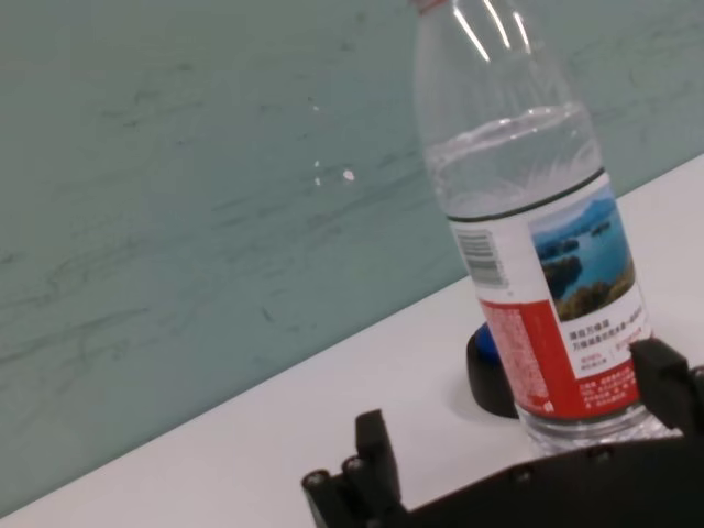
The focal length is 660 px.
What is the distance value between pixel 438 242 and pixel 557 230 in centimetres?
33.1

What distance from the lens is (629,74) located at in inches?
24.35

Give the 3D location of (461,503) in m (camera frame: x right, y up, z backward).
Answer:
(0.021, -0.047, -0.138)

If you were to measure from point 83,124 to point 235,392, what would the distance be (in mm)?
224

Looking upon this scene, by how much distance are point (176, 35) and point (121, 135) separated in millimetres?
80

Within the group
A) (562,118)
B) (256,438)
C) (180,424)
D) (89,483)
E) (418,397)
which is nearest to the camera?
(562,118)

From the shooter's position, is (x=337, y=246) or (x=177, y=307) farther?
(x=337, y=246)

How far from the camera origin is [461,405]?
0.383 meters

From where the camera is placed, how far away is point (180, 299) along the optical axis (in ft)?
1.622

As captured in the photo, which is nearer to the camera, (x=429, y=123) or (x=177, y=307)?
(x=429, y=123)

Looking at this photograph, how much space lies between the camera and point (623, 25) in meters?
0.608

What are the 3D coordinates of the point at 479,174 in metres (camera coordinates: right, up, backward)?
(0.043, 0.037, -0.240)

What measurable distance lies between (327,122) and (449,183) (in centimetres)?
28.6

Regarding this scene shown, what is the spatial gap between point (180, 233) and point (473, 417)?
25.4 centimetres

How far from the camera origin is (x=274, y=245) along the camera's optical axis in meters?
0.515

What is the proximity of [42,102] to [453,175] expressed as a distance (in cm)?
32.3

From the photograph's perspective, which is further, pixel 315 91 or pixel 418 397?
pixel 315 91

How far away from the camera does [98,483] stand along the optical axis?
0.461 meters

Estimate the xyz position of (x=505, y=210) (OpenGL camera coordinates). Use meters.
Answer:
(0.053, 0.024, -0.240)

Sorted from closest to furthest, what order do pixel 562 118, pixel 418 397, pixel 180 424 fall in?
pixel 562 118 < pixel 418 397 < pixel 180 424

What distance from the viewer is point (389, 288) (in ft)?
1.825

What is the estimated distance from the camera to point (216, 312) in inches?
19.88

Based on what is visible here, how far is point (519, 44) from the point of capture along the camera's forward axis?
236 mm
